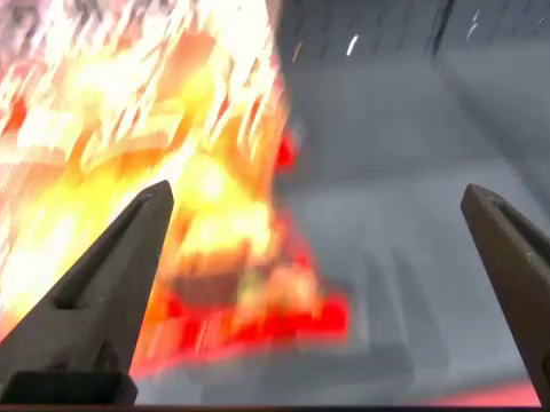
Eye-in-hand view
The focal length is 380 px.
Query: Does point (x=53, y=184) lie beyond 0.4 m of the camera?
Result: No
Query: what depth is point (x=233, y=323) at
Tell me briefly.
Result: Point (x=233, y=323) appears at a camera distance of 19.2 cm.
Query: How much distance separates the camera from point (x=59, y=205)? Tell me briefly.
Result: The depth of point (x=59, y=205) is 19.2 cm.
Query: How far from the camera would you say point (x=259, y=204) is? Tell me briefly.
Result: In this image, the depth of point (x=259, y=204) is roughly 18.7 cm.
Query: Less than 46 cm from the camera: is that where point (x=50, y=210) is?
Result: Yes
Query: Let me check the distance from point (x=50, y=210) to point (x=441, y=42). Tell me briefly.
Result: The Euclidean distance from point (x=50, y=210) to point (x=441, y=42) measures 36.6 cm.
